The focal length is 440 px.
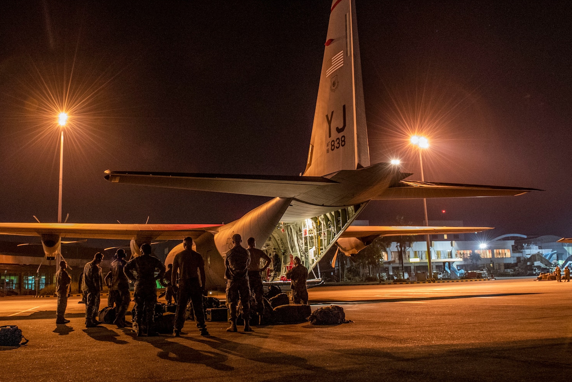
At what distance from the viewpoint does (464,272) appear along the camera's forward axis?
51.0 meters

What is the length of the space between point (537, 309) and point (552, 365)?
685 centimetres

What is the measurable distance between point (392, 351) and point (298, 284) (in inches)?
264

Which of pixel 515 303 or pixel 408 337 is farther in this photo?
pixel 515 303

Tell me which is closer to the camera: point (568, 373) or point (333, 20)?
point (568, 373)

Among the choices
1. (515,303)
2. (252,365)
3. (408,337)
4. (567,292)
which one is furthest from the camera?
(567,292)

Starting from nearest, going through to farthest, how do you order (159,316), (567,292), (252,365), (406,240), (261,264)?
(252,365), (159,316), (261,264), (567,292), (406,240)

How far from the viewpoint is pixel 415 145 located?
3524 cm

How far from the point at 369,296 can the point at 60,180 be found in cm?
1688

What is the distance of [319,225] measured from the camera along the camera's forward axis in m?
14.3

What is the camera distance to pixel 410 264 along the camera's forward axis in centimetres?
7207

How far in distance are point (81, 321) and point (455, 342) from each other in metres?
8.56

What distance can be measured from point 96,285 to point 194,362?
16.5ft

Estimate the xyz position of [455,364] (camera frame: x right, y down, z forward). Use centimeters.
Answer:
(172, 176, 452)

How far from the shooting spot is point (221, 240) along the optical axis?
15.8m

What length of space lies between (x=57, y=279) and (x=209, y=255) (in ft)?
23.6

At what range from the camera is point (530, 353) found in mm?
4980

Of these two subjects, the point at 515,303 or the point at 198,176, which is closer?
the point at 198,176

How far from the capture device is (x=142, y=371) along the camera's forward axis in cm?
458

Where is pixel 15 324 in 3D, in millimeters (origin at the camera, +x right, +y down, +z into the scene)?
(-6203, 3064, 9864)

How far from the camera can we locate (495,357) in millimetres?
4819

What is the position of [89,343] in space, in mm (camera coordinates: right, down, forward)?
(-3054, 2373, 6705)

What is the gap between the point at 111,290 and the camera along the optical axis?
381 inches
